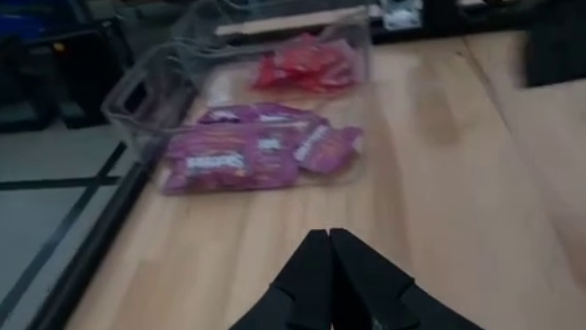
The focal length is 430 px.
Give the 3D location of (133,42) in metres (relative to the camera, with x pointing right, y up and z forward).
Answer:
(-1.184, 0.904, 3.122)

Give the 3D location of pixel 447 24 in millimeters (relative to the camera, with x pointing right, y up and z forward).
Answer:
(226, 206, 631)

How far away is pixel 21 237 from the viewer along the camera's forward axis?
1728mm

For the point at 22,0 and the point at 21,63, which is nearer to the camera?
the point at 21,63

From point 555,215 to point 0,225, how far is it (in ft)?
6.947

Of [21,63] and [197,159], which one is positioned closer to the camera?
[197,159]

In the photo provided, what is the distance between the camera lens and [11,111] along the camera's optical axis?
2.492 metres

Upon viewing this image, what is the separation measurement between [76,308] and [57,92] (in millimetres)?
2403

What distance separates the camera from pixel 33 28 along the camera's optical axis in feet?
8.595

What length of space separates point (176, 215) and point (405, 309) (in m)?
0.382

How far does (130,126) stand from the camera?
42.9 cm

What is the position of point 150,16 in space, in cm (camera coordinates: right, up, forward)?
(-118.9, 123.3, 351.4)

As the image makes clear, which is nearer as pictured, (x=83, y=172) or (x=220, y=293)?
(x=220, y=293)

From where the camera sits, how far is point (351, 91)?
559 mm

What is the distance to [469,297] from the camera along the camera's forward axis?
0.299 meters

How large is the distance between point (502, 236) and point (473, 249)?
2.7cm

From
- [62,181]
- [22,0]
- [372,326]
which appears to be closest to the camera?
[372,326]

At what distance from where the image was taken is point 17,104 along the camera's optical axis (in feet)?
8.050

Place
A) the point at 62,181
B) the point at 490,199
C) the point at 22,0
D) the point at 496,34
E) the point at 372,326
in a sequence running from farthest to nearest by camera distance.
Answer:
the point at 22,0, the point at 62,181, the point at 496,34, the point at 490,199, the point at 372,326

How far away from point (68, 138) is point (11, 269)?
0.973 m

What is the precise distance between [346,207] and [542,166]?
0.183 metres

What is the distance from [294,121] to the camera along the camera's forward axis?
485 millimetres

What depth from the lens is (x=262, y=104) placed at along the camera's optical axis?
532mm
